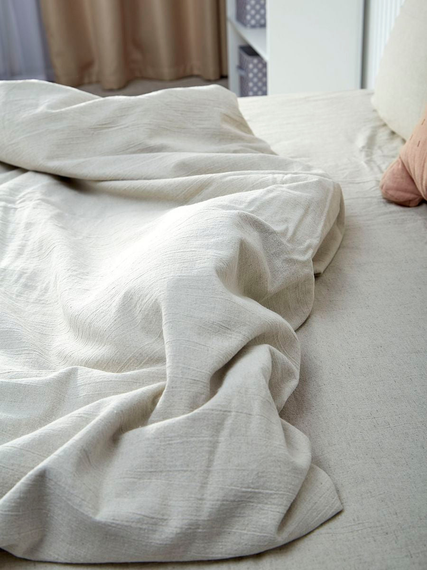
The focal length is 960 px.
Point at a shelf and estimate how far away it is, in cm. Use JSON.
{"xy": [252, 36], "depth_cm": 472.3}
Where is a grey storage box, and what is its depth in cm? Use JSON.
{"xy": [251, 72], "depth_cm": 475.8}
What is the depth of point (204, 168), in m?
2.87
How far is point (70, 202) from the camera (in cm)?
290.4
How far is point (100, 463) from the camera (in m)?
2.31
